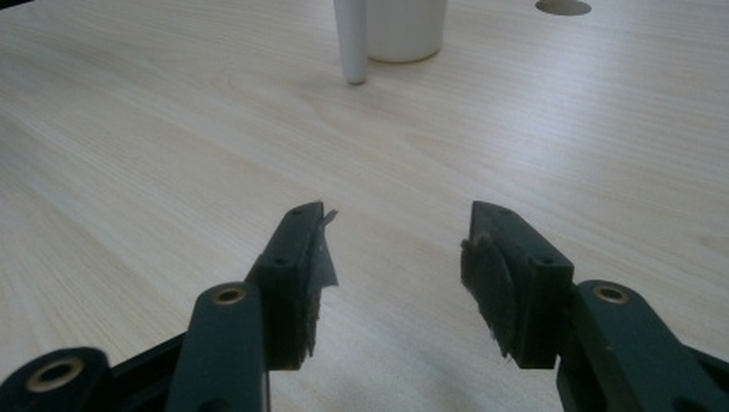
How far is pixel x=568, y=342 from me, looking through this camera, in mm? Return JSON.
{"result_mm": 69}
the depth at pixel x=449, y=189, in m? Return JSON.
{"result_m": 0.188}
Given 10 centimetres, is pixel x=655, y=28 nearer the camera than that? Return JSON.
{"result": false}
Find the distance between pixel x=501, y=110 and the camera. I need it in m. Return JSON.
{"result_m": 0.235}
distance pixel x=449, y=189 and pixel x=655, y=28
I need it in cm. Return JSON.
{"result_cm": 27.6}
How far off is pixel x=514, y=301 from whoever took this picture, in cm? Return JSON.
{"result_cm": 7.6}
